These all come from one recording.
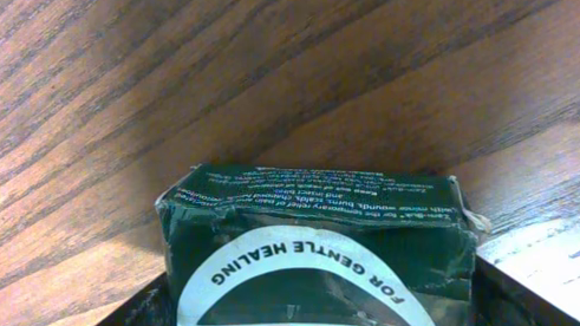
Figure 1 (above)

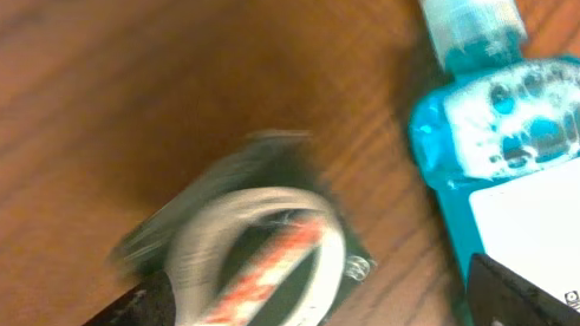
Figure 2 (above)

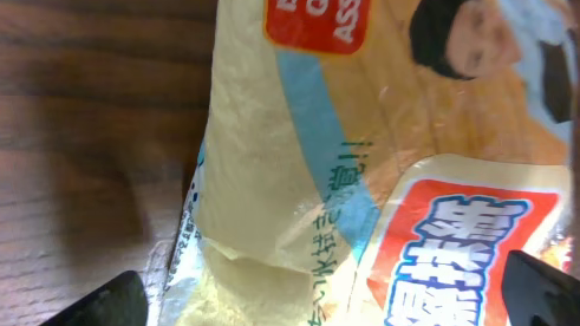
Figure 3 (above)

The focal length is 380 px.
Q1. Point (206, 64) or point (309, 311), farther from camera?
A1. point (206, 64)

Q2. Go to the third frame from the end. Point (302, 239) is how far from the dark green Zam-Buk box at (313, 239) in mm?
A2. approx. 2 mm

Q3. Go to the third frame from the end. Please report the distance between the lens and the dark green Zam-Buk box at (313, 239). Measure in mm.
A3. approx. 72 mm

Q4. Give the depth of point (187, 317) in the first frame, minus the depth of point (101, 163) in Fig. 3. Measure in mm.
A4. -30 mm

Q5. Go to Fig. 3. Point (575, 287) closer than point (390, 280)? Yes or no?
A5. yes

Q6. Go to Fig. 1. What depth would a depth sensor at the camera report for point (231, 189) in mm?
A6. approx. 83 mm

